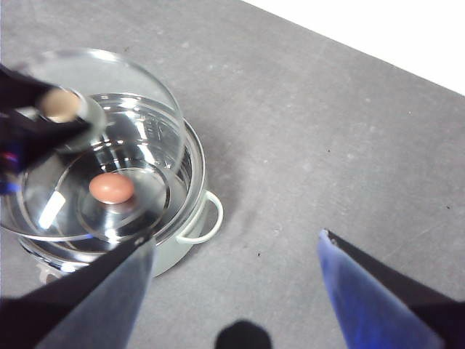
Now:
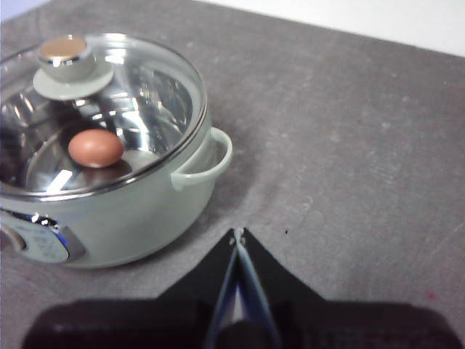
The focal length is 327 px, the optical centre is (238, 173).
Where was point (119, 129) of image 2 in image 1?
[125, 158]
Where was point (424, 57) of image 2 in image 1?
[398, 81]
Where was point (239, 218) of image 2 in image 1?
[223, 241]
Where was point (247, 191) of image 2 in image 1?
[231, 216]
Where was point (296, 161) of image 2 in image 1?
[272, 188]
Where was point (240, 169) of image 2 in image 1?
[227, 193]
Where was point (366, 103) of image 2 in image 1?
[338, 131]
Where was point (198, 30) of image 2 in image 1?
[193, 26]
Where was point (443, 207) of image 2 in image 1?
[379, 239]
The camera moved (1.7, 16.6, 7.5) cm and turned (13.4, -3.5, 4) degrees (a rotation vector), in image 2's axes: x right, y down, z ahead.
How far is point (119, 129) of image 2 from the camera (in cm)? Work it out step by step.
In image 1: (125, 158)
Lens distortion: small
With the camera's turn undone = (125, 158) rotated by (-13.4, 3.5, -4) degrees = (147, 242)
Shift in y = 242 - 129 = 113 px
Pixels from centre = 242 - 173 = 69 px
Depth = (focal length · move down - pixels from centre · move ahead) / shift = (327 · 16.6 - 69 · 7.5) / 113 = (5428.2 - 517.5) / 113 = 4910.7 / 113 = 43.5 cm
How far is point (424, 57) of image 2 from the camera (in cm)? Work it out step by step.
In image 1: (398, 81)
Lens distortion: small
With the camera's turn undone = (398, 81) rotated by (-13.4, 3.5, -4) degrees = (412, 147)
Shift in y = 147 - 57 = 90 px
Pixels from centre = 147 - 173 = -26 px
Depth = (focal length · move down - pixels from centre · move ahead) / shift = (327 · 16.6 - (-26) · 7.5) / 90 = (5428.2 - (-195)) / 90 = 5623.2 / 90 = 62.5 cm
